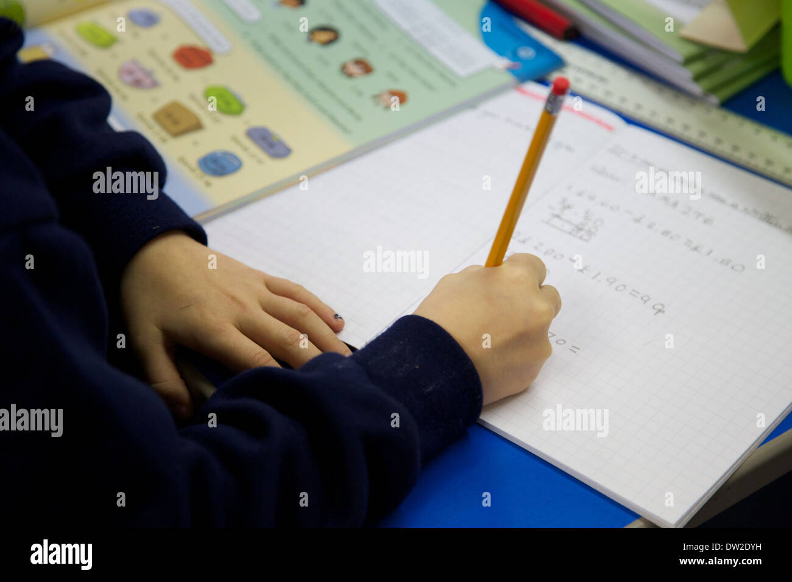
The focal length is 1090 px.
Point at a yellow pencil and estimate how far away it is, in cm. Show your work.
Location: (528, 170)
Endpoints: (491, 265), (563, 77)
Apparent size = √((563 − 491)² + (265 − 77)²) = 201 px
Real size ≈ 11.0 cm
Depth = focal length × real size ÷ apparent size = 1090 × 11.0 ÷ 201 = 59.7 cm
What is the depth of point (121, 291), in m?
0.668
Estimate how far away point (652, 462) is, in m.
0.590
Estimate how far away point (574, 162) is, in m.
0.787
